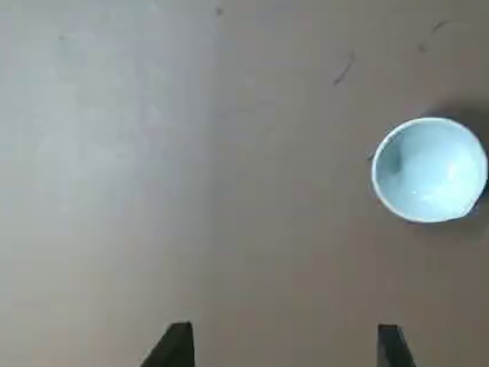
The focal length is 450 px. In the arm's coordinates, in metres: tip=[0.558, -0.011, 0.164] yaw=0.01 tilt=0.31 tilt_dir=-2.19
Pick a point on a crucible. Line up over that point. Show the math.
Crucible: pixel (431, 171)
Spot straight below the gripper: (344, 178)
Error right in the picture: about 0.055 m
Error up in the picture: about 0.010 m
Picture right, in the arm's axes = (cos(yaw), sin(yaw)) = (cos(0.01), sin(0.01)) = (1.000, 0.010)
Picture up, in the arm's axes = (-sin(yaw), cos(yaw)) = (-0.010, 1.000)
Move = error right * picture right + error up * picture up = 0.055 * (1.000, 0.010) + 0.010 * (-0.010, 1.000) = (0.055, 0.011) m
New position = tip + move = (0.558, -0.011) + (0.055, 0.011) = (0.613, 0.000) m
Length of the move = sqrt(0.055^2 + 0.011^2) = 0.056 m
Lined up already (within 0.02 m)? 0.056 >= 0.02, so no
